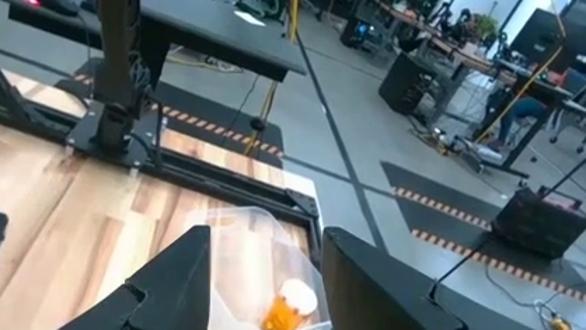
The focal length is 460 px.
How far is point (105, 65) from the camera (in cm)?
62.6
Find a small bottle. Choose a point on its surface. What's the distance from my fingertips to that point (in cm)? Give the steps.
Where the fingertips would meet: pixel (273, 242), depth: about 10.9 cm
Small bottle: pixel (293, 305), depth: about 52.4 cm
Ahead = object depth - fingertip depth = 52.4 - 10.9 = 41.5 cm
Right of the fingertips: about 6.4 cm
Down from the fingertips: about 14.3 cm
Straight-line distance = sqrt(ahead^2 + right^2 + down^2) = sqrt(41.5^2 + 6.4^2 + 14.3^2) = 44.4 cm
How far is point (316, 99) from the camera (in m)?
4.34
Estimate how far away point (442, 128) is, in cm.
474.1
